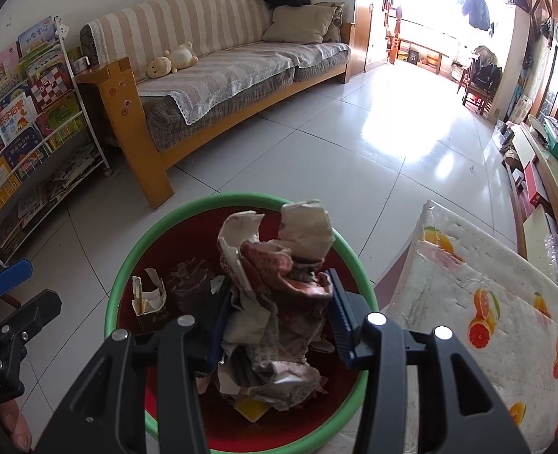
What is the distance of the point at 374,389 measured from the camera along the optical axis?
0.045 meters

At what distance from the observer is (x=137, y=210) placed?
32.98 inches

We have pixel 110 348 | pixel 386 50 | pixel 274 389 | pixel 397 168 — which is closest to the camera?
pixel 110 348

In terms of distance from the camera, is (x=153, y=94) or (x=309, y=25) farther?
(x=309, y=25)

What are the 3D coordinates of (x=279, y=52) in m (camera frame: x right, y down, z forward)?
(-0.002, -0.906, 0.970)

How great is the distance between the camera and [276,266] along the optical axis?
0.302 ft

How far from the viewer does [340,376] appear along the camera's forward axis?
0.545ft

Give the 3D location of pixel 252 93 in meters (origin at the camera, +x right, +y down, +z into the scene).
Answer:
(-0.118, -0.585, 0.901)

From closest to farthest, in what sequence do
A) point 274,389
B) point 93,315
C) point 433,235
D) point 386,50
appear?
1. point 274,389
2. point 433,235
3. point 93,315
4. point 386,50

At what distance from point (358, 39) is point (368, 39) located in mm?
372

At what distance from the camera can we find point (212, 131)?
0.874 m

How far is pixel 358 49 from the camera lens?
5.363 feet

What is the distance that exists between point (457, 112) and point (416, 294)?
98.47 inches

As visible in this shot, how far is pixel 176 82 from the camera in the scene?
2.407ft

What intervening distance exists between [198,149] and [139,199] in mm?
391

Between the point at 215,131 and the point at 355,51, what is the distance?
170.6 cm

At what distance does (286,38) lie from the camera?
1.266 m

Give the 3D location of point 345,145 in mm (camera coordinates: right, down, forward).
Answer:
(338, -409, 1095)

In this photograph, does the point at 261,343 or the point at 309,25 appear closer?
the point at 261,343

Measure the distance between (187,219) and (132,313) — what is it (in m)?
0.113

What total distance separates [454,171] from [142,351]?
146.1 cm

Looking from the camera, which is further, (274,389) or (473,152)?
(473,152)

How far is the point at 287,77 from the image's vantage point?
39.61 inches
